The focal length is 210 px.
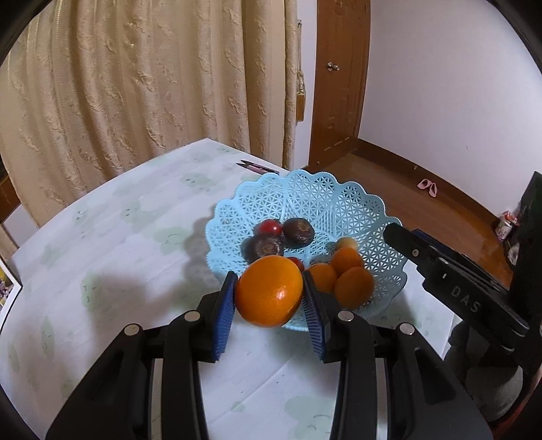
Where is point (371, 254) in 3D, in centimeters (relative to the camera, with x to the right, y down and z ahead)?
(12.1, 3.6, 22.2)

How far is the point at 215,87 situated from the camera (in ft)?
2.06

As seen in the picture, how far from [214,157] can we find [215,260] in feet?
1.05

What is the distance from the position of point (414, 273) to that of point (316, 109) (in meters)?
1.42

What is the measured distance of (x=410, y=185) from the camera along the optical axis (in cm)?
179.4

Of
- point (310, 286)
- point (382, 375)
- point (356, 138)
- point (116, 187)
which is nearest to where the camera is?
point (310, 286)

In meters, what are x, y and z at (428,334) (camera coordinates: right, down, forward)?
(0.179, 0.125, 0.155)

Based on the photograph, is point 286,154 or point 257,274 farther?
point 286,154

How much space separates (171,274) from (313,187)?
218mm

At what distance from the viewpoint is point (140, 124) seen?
51.1 cm

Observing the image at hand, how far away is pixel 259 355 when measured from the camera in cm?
16.2

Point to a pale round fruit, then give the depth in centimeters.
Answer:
(346, 243), 22.8 centimeters

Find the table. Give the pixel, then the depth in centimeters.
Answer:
[118,237], 26.6 centimeters

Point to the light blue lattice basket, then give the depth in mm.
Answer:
(305, 196), 284 mm

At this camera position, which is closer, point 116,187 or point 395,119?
point 116,187

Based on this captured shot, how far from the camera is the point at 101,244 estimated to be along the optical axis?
0.829 feet

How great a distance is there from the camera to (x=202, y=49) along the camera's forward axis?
0.48 meters

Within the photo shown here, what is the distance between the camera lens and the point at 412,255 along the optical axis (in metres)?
0.12

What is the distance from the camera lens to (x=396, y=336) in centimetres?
6.1

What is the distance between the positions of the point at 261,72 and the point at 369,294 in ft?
2.84
